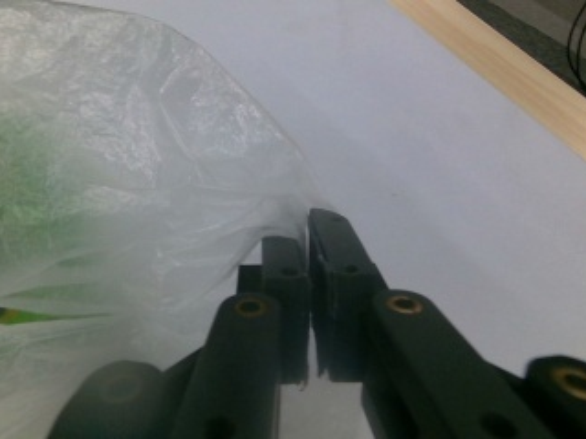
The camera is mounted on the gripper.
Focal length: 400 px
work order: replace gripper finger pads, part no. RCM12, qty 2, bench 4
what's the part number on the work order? RCM12
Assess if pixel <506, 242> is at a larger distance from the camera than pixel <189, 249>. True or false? True.
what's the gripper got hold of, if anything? the edge of some clear plastic
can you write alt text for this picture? a black gripper pinches the edge of a see-through plastic bag with something green inside, over a white surface.
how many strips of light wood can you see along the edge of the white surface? just one
